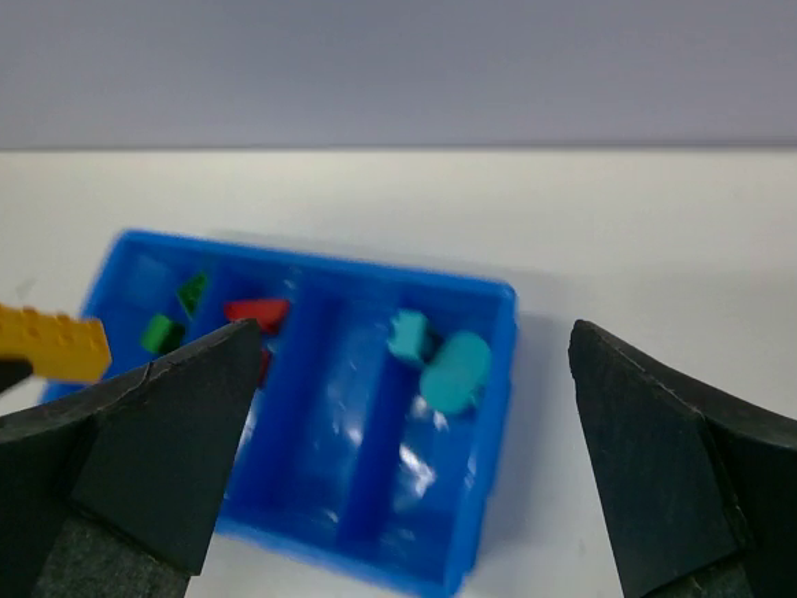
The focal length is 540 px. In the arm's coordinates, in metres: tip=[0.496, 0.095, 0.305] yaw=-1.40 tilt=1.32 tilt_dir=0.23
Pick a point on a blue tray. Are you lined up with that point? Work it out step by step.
Blue tray: at (355, 480)
Going straight down, the gripper lands at: (503, 437)
Offset right in the picture ≈ -0.102 m
Offset up in the picture ≈ -0.024 m
Picture right, in the arm's axes = (cos(yaw), sin(yaw)) = (cos(-1.40), sin(-1.40)) = (0.170, -0.985)
Picture up, in the arm's axes = (-sin(yaw), cos(yaw)) = (0.985, 0.170)
Move = offset right × picture right + offset up × picture up = -0.102 × (0.170, -0.985) + (-0.024) × (0.985, 0.170) = (-0.041, 0.096) m
Target = tip + move = (0.496, 0.095) + (-0.041, 0.096) = (0.455, 0.191) m
Distance to move = √((-0.041)² + 0.096²) = 0.104 m
Lined up (within 0.02 m)? 0.104 ≥ 0.02, so no
